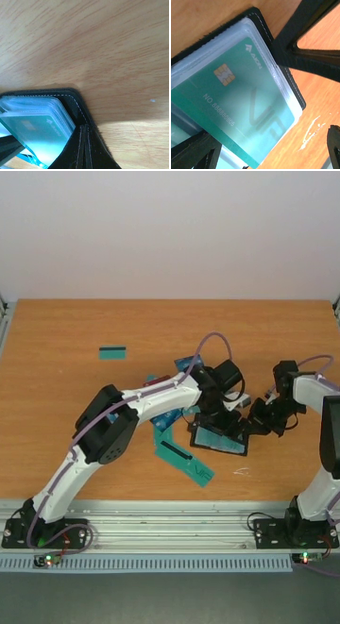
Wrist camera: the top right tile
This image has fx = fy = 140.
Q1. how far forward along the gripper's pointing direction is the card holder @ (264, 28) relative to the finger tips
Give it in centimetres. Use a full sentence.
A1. The gripper's remaining advance to be level with the card holder @ (264, 28) is 3.4 cm.

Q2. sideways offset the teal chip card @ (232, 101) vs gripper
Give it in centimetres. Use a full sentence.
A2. The arm's lateral step to align the jaws with the teal chip card @ (232, 101) is 2.6 cm to the left.

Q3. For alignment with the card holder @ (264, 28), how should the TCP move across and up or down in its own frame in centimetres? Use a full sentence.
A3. The gripper is lined up with the card holder @ (264, 28) once it moves 0.8 cm to the left and 6.4 cm up.

